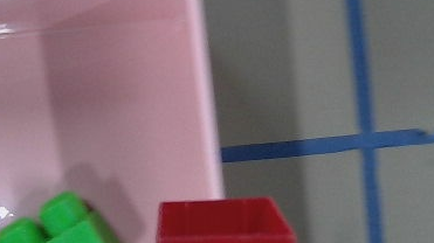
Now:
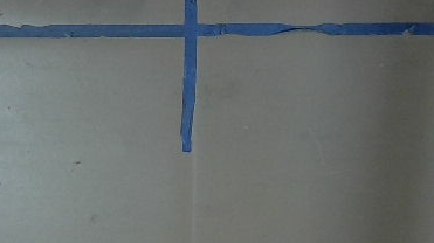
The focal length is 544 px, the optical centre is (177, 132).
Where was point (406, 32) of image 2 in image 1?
out of view
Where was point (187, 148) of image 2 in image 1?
out of view
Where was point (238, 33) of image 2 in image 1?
out of view
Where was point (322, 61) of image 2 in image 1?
out of view
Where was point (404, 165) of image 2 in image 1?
out of view
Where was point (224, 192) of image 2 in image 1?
out of view
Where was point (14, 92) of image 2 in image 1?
out of view
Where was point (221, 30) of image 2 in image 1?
out of view
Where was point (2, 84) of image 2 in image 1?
out of view
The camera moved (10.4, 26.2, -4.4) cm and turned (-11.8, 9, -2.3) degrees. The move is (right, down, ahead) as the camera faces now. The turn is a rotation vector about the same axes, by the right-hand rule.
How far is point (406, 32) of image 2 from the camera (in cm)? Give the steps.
Match in image 1: out of view, so can't triangulate
Depth by eye: about 44.5 cm
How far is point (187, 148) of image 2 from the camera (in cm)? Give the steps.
Match in image 1: out of view, so can't triangulate
Depth by eye: about 46.2 cm
